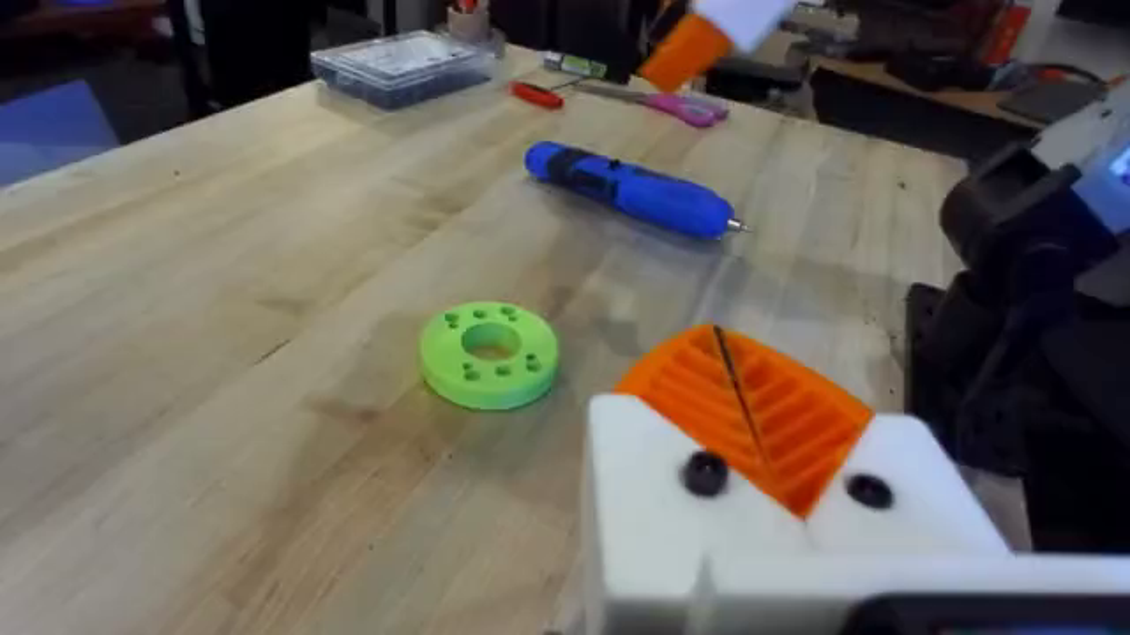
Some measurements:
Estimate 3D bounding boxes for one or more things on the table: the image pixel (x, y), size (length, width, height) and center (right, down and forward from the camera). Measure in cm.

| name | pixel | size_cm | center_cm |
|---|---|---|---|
| green plastic ring | [475, 355] | [8.4, 8.4, 2.0] | [-4.8, 2.6, 41.1] |

